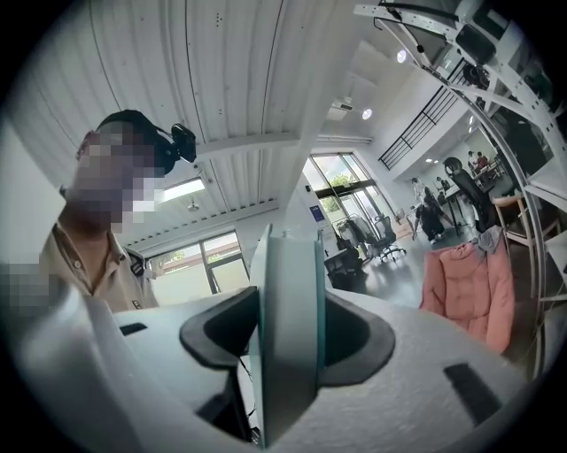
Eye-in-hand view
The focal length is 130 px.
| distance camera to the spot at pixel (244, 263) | 323.1 cm |
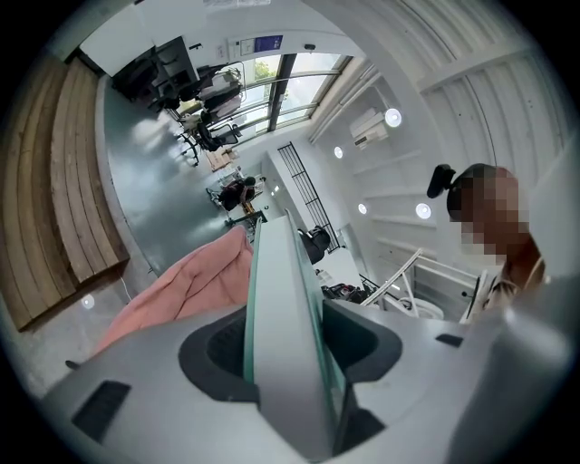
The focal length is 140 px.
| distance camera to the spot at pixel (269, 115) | 368.0 cm |
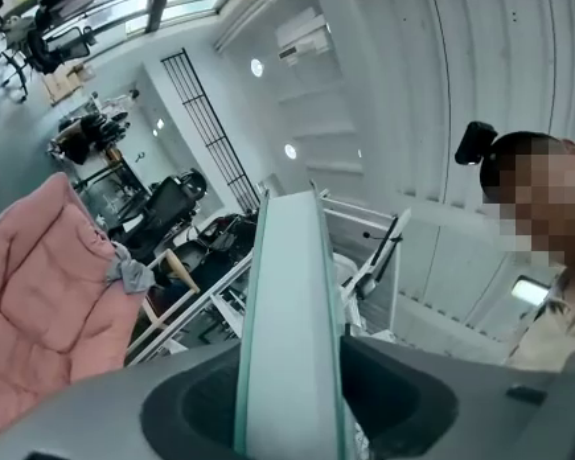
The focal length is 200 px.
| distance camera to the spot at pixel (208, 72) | 511.6 cm |
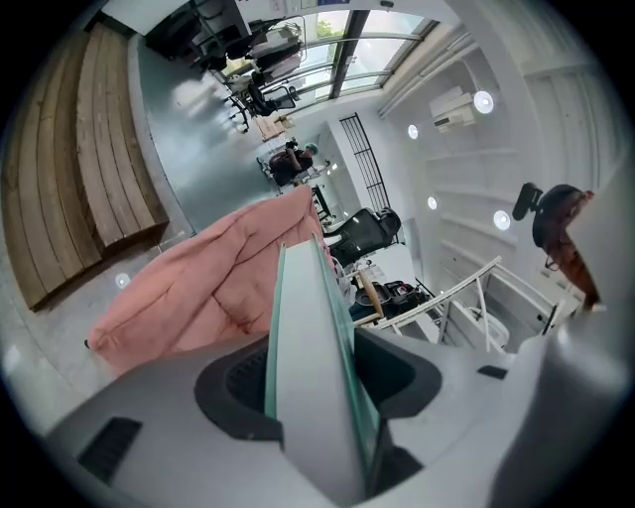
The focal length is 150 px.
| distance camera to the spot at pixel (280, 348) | 7.4 cm |
